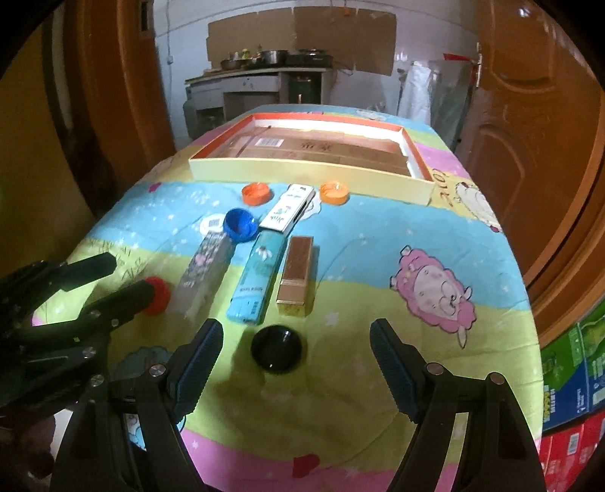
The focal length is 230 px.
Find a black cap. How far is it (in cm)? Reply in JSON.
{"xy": [276, 349], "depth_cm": 12.6}
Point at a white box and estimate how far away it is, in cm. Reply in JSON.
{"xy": [287, 206], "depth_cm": 21.7}
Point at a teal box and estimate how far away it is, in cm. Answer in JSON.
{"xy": [256, 278], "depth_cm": 16.2}
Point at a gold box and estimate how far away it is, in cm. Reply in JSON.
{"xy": [297, 274], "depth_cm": 15.6}
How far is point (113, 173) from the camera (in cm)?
25.9
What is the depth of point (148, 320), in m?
0.149
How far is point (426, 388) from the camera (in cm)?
6.5
